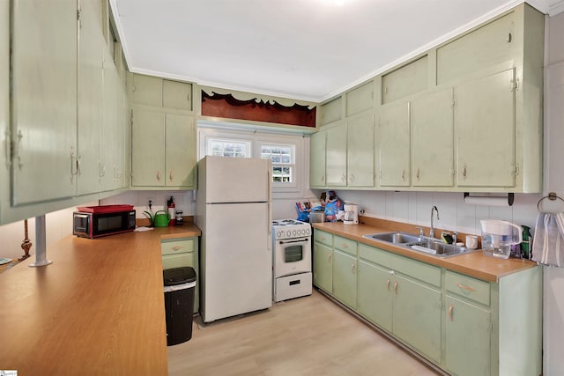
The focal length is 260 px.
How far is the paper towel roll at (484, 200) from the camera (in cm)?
218.2
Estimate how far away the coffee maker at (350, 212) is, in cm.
360.2
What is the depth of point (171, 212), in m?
3.346
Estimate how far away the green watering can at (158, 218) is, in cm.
324.6
